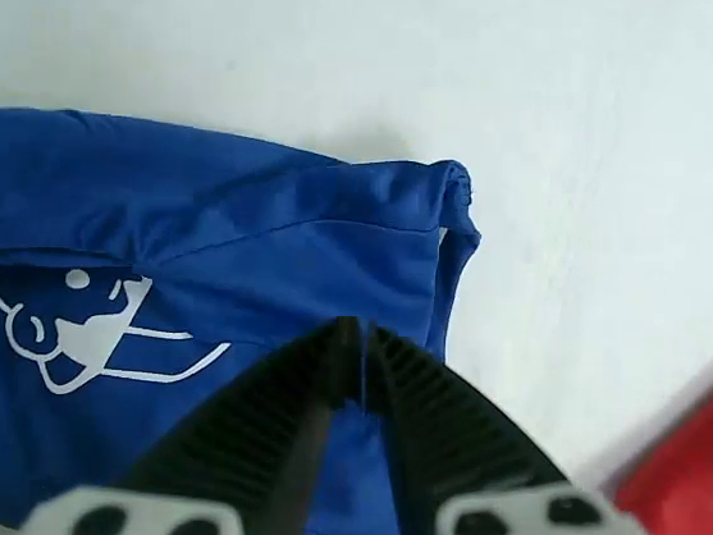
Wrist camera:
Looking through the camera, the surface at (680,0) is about 29.0 centimeters away.
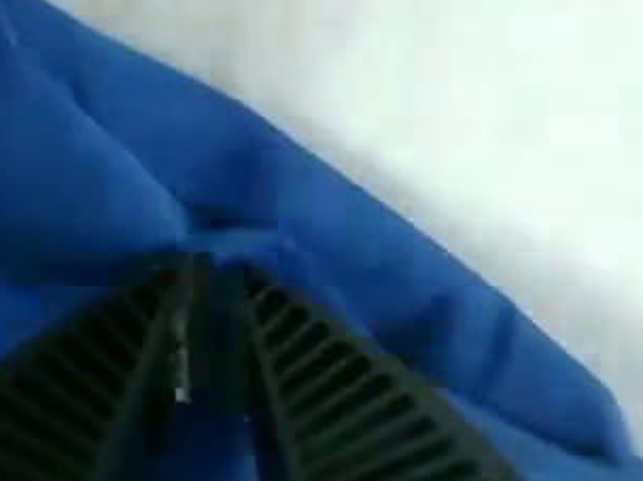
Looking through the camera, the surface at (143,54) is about 12.8 centimeters away.
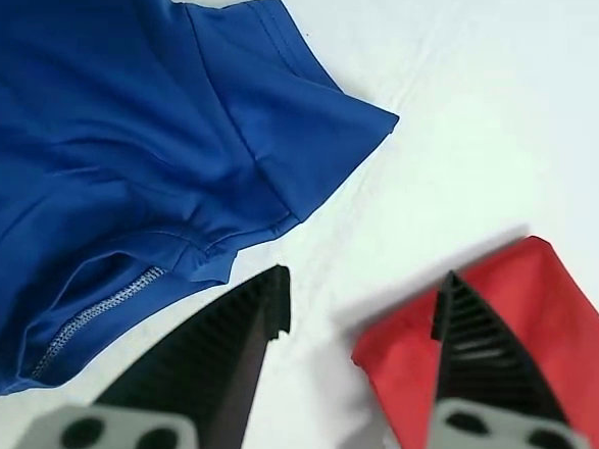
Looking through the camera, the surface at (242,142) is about 25.2 centimeters away.
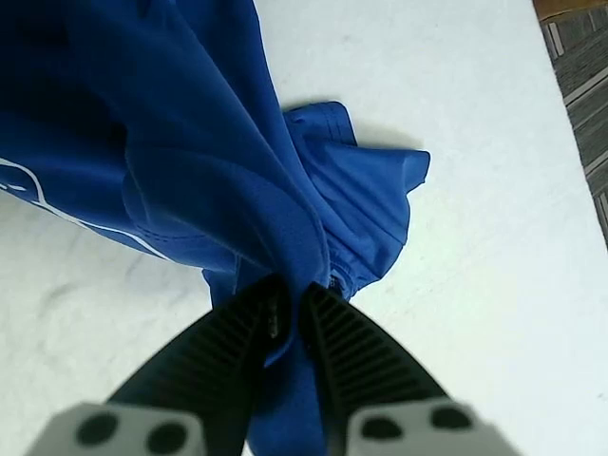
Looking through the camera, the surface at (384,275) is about 28.7 centimeters away.
